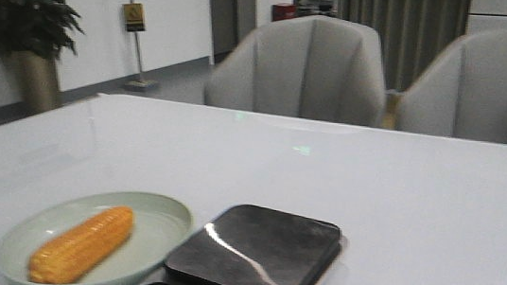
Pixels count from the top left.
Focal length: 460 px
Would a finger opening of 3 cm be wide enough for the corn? no
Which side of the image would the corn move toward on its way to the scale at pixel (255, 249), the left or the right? right
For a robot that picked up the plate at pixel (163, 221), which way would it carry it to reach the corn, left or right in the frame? left
